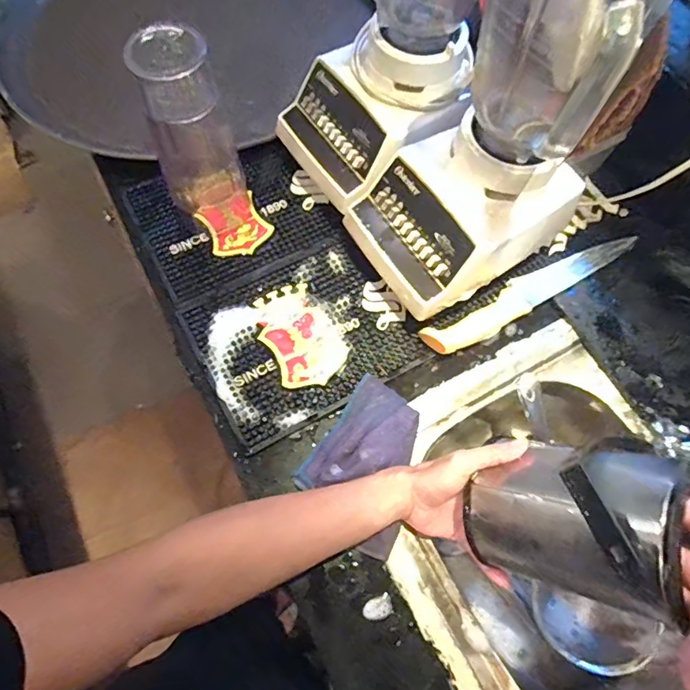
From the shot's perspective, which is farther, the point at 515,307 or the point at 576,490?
the point at 515,307

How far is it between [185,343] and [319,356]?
15.6 centimetres

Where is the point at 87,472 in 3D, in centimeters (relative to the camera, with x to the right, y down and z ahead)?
(-84.8, 42.0, 156.8)

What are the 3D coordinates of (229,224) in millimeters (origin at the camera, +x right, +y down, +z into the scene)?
(-144, -149, 605)

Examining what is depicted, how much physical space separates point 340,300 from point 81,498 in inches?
56.21

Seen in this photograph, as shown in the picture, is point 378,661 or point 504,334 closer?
point 378,661

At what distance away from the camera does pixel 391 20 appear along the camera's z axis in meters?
0.513

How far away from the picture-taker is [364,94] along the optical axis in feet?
1.795

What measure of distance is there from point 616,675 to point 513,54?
0.606 metres

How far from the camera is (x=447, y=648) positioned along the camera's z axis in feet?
1.454

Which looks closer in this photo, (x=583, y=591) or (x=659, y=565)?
(x=659, y=565)

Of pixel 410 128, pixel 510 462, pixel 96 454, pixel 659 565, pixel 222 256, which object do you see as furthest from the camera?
pixel 96 454

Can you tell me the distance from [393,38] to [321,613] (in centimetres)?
59.4

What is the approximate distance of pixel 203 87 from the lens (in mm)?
447

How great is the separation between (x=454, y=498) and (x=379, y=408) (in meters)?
0.113

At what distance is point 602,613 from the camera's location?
0.574 metres

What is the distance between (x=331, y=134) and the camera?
22.35 inches

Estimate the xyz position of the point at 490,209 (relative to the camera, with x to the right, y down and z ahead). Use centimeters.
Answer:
(14.4, -13.4, 48.5)

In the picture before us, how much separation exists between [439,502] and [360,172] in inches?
14.35

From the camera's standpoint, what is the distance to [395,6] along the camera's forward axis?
1.634 feet

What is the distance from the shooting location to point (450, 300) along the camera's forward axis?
52.2 centimetres

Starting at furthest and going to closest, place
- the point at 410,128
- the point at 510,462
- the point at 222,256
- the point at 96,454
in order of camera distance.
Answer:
the point at 96,454
the point at 222,256
the point at 410,128
the point at 510,462

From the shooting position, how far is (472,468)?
43.7 cm
